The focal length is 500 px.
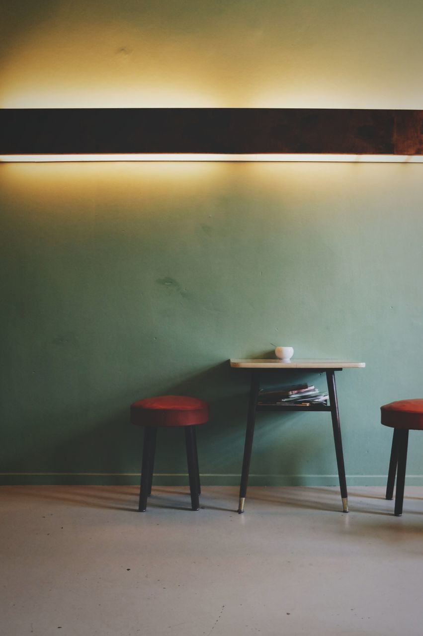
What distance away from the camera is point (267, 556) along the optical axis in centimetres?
230

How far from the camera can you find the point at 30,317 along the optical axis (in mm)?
3506

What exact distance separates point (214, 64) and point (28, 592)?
3.34 meters

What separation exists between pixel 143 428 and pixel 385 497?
1.65 m

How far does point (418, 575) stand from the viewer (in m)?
2.11

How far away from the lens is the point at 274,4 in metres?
3.51

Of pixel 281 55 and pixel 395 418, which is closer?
pixel 395 418

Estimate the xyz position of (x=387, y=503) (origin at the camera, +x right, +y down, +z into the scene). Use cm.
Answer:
(109, 114, 306)

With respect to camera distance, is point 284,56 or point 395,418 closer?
point 395,418

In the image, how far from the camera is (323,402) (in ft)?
9.84

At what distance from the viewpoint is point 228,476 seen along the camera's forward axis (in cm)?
340

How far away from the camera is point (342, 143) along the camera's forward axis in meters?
3.31

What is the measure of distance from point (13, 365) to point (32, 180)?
132 cm

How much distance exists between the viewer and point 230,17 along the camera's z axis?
11.5 feet

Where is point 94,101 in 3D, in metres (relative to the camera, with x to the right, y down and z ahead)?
(-0.83, -1.54, 3.54)

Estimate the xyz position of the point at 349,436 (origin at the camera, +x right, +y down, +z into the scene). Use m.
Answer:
(0.95, 0.82, 3.43)

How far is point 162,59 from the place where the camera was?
11.5 feet

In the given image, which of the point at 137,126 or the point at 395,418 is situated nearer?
the point at 395,418

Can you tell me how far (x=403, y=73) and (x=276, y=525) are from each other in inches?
123

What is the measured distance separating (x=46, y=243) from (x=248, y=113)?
1.66m

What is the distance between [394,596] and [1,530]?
6.35ft
